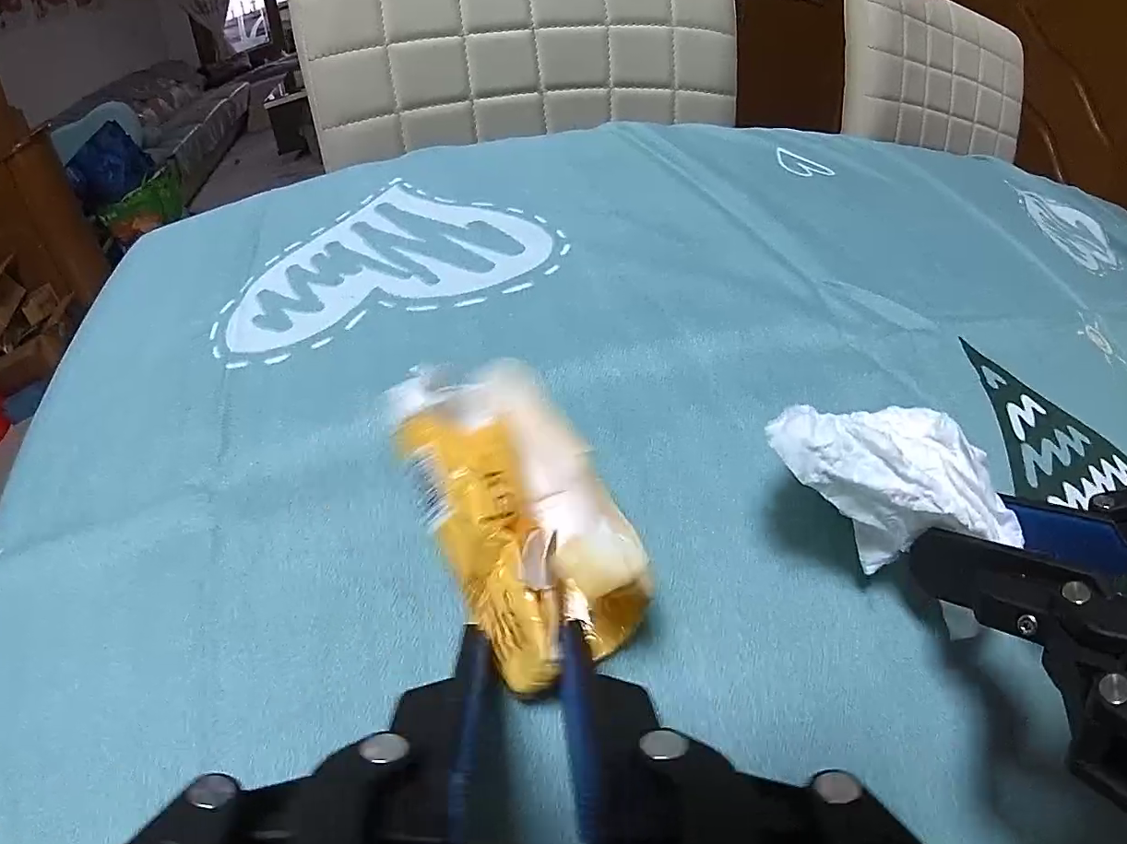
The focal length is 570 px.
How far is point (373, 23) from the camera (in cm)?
32.6
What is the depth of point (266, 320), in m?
0.223
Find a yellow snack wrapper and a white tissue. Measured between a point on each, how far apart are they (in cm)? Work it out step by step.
Yellow snack wrapper: pixel (519, 512), depth: about 12.9 cm
White tissue: pixel (898, 471), depth: about 10.6 cm
Offset in the image plane: about 8.5 cm
Depth offset = 12.9 - 10.6 = 2.3 cm
Distance = sqrt(offset in the image plane^2 + depth offset^2) = sqrt(8.5^2 + 2.3^2) = 8.8 cm
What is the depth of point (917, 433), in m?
0.113
